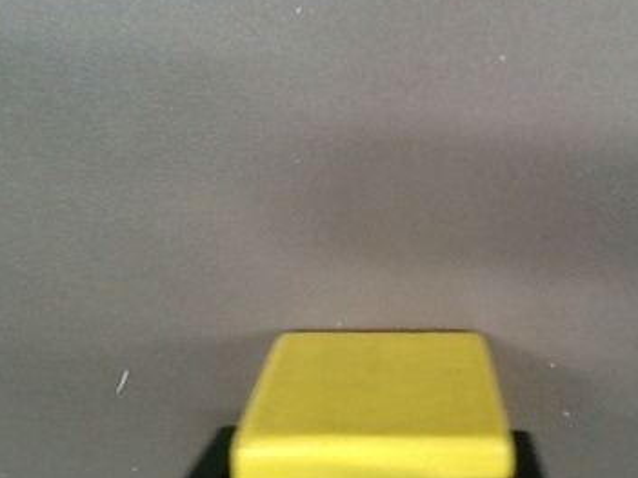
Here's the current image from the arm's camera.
(1) If you measured straight from the spot at (266, 297) to the spot at (573, 333) with a ruler, what would you get?
Solution: 74mm
(2) If you measured straight from the spot at (188, 211) to the spot at (611, 291) with a ruler, what would you get?
Solution: 101mm
(3) If you measured straight from the spot at (602, 208) to the spot at (175, 64) with a ruler, what would you get?
Solution: 101mm
(4) How far does the camera sit from the spot at (175, 64)?
Solution: 160mm
(5) So how far away from us is the spot at (618, 73) in this picture?
Solution: 146mm
(6) Let me know the depth of the spot at (573, 333).
Solution: 164mm
